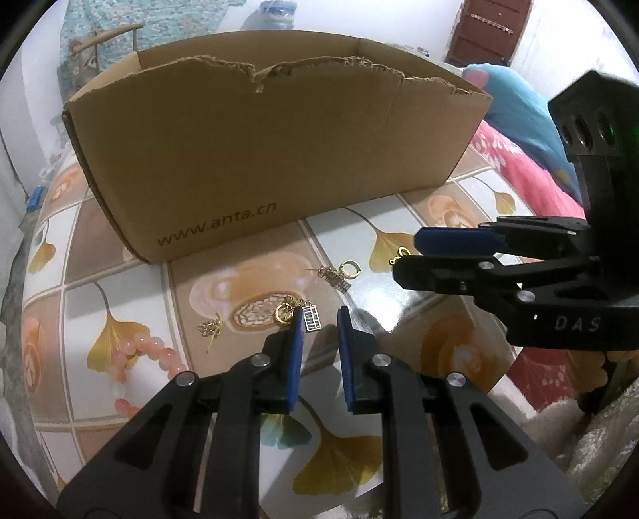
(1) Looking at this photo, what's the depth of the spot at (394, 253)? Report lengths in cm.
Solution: Around 17.3 cm
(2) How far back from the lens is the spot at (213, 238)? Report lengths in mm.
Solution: Around 143 mm
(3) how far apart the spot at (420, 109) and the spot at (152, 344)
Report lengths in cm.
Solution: Around 21.9 cm
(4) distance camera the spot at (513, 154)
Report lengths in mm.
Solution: Around 317 mm
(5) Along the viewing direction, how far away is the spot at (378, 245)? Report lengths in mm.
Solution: Around 174 mm
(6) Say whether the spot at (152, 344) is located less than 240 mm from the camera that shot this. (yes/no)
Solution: Yes
